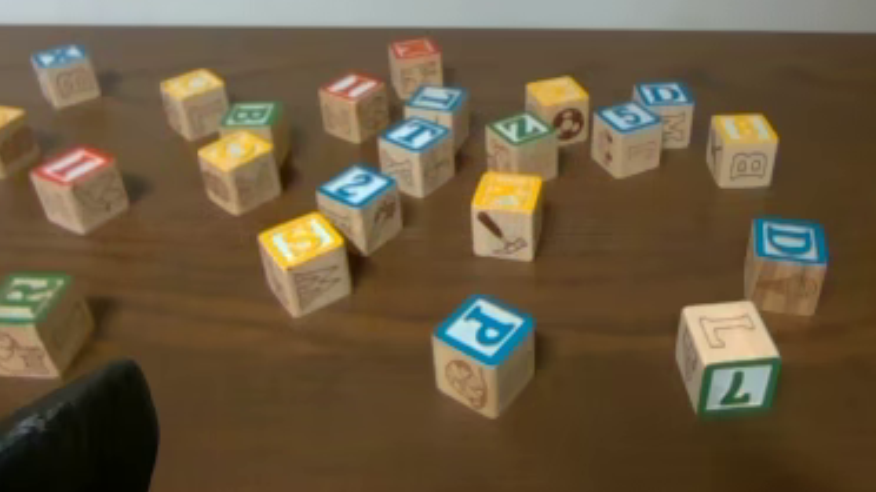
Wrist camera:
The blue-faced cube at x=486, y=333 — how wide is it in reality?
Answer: 42 mm.
